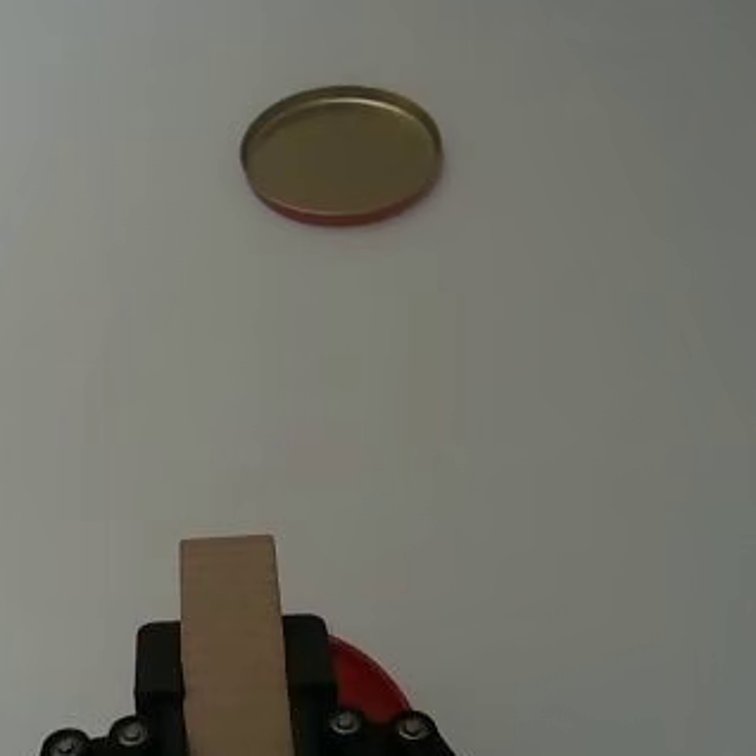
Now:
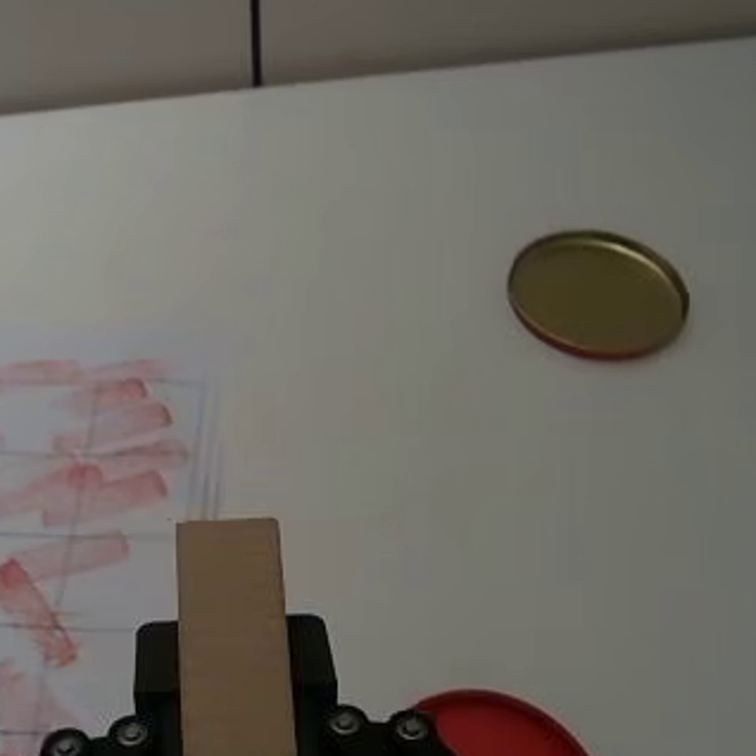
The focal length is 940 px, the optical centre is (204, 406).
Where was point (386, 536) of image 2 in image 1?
[49, 494]
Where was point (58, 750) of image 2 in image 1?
on the gripper
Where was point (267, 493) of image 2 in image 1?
out of view
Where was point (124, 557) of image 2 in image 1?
out of view
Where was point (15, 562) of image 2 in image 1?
out of view
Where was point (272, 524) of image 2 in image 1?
moved
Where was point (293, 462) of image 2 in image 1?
out of view
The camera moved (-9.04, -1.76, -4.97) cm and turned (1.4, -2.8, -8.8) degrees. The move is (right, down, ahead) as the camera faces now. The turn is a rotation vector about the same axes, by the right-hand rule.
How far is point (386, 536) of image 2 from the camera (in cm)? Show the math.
In image 1: (49, 494)
Lens distortion: small
Corrected for the turn = (49, 494) rotated by (-1.4, 2.8, 8.8) degrees = (82, 495)
Disparity in x = 82 - 386 = -304 px
Pixels from centre = 82 - 204 = -122 px
Depth = (focal length · move right - pixels from centre · move ahead) / disparity = (940 · (-9.04) - (-122) · (-4.97)) / (-304) = (-8497.6 - 606.34) / (-304) = -9103.94 / (-304) = 29.9 cm
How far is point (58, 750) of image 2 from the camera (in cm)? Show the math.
In image 1: it moves with the camera, so can't triangulate
Depth ≈ 14.3 cm
